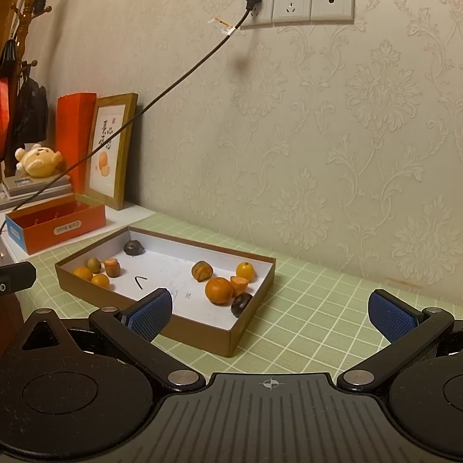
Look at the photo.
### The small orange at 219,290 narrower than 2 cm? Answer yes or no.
no

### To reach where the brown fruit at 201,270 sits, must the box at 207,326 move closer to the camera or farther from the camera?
farther

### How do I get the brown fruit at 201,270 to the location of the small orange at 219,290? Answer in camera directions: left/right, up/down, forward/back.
right: 4.1 cm / down: 1.8 cm / back: 6.1 cm

